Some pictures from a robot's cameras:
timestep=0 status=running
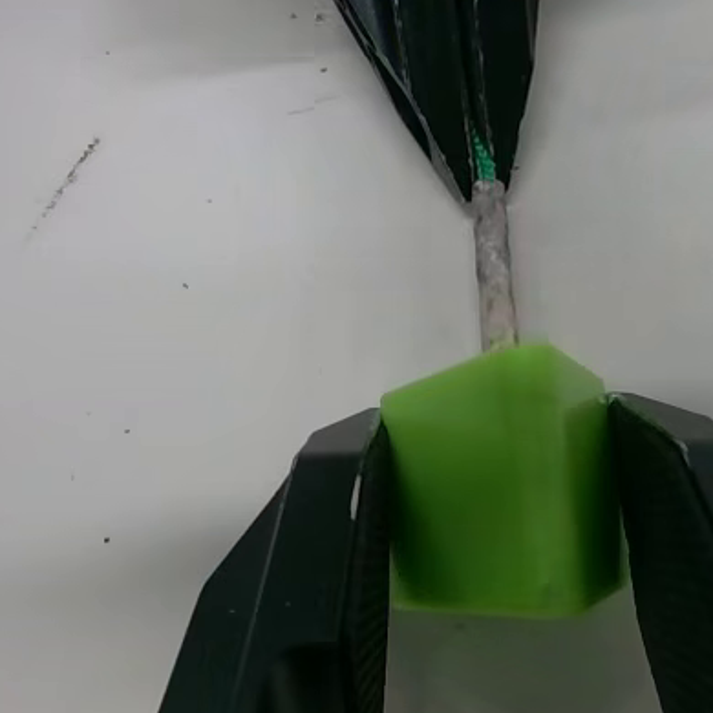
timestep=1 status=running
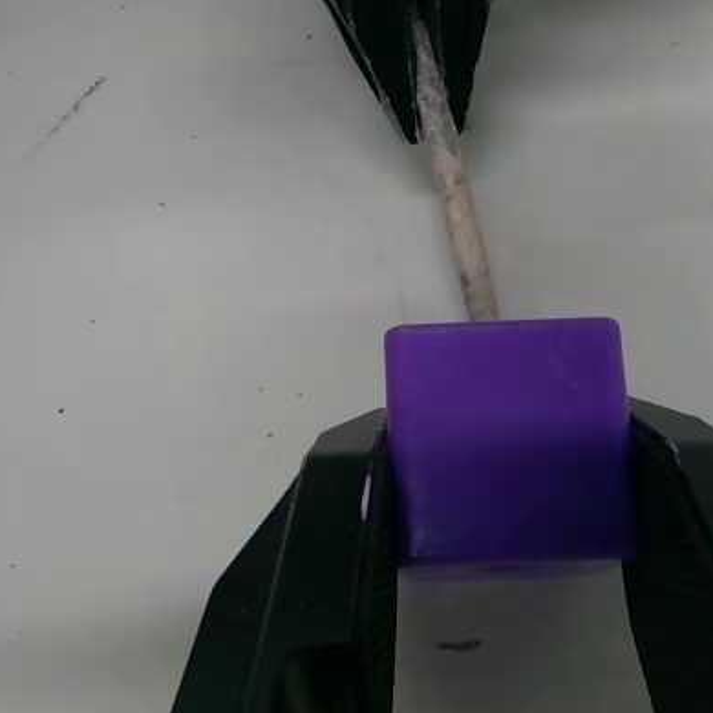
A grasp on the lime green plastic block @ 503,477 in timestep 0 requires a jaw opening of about 27 mm.
